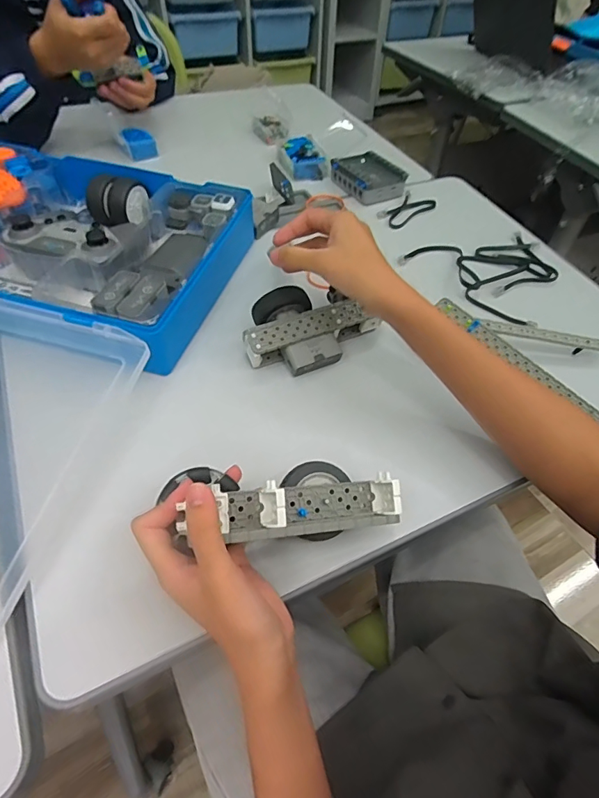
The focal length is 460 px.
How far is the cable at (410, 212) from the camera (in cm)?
69.2
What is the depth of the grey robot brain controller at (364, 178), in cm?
71.5
